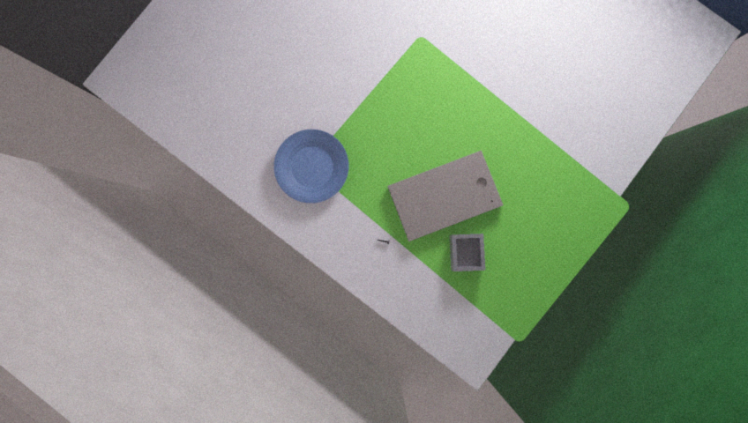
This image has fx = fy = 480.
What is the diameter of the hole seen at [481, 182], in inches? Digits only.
0.9

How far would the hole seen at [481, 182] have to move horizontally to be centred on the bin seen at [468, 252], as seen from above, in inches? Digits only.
6.0

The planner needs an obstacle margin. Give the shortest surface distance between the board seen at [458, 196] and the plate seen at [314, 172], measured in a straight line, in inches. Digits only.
3.5

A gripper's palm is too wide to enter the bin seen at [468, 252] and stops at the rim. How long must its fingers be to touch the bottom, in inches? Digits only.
1.0

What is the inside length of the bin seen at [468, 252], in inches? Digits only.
2.4

